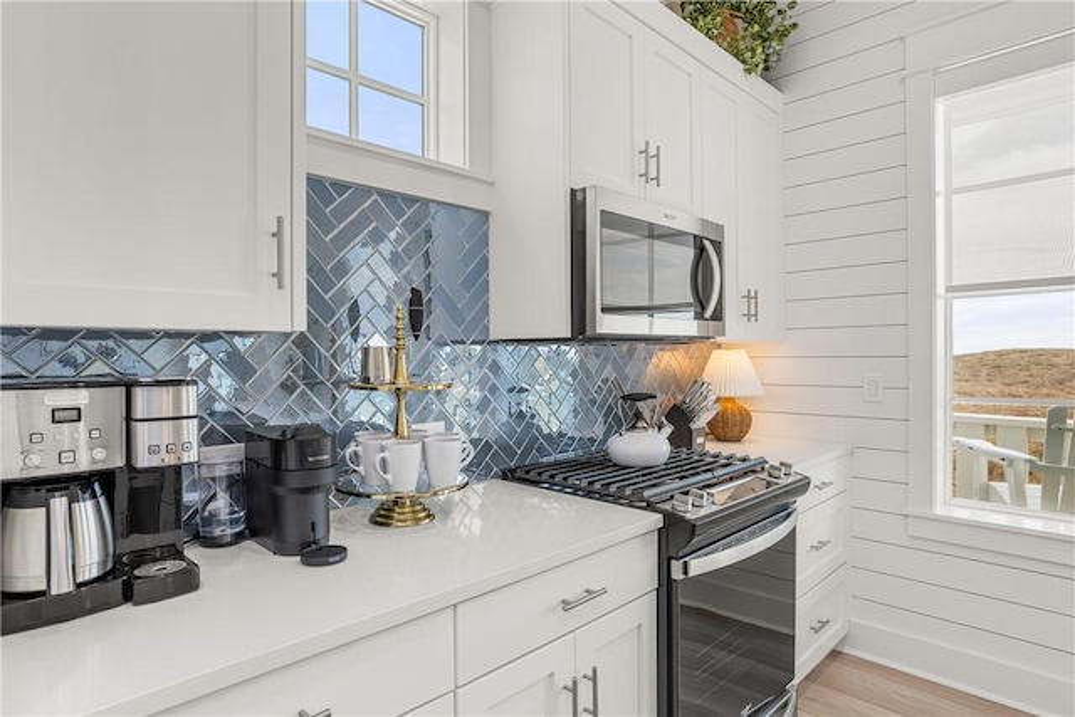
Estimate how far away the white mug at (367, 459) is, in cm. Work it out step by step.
Edge pixels: (369, 431), (369, 486)
Real size ≈ 12.8 cm
Apparent size = 486 - 431 = 55 px
Focal length ≈ 600 px
Distance from the camera = focal length * real size / apparent size = 600 * 12.8 / 55 = 139.6 cm
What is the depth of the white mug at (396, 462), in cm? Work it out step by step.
Edge pixels: (399, 438), (399, 494)
Real size ≈ 12.5 cm
Apparent size = 494 - 438 = 56 px
Distance from the camera = focal length * real size / apparent size = 600 * 12.5 / 56 = 133.9 cm
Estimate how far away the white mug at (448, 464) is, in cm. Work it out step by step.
Edge pixels: (447, 432), (447, 488)
Real size ≈ 13.6 cm
Apparent size = 488 - 432 = 56 px
Distance from the camera = focal length * real size / apparent size = 600 * 13.6 / 56 = 145.7 cm
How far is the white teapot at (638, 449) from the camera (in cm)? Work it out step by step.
Edge pixels: (605, 449), (671, 446)
Real size ≈ 21.4 cm
Apparent size = sqrt((671 - 605)^2 + (449 - 446)^2) = 66 px
Distance from the camera = focal length * real size / apparent size = 600 * 21.4 / 66 = 194.5 cm
